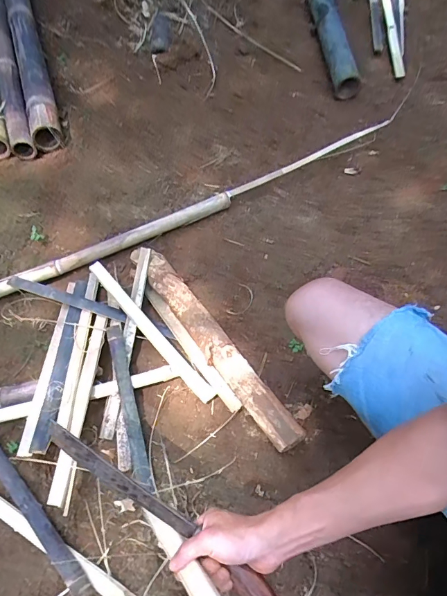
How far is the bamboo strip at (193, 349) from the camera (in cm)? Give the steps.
Opposite edges: (146, 288), (238, 411)
Actual size ≈ 34.1 cm
Size in the image = sqrt((238 - 146)^2 + (411 - 288)^2) = 154 px
Focal length ≈ 390 px
Distance from the camera = focal length * actual size / size in the image = 390 * 34.1 / 154 = 86.4 cm
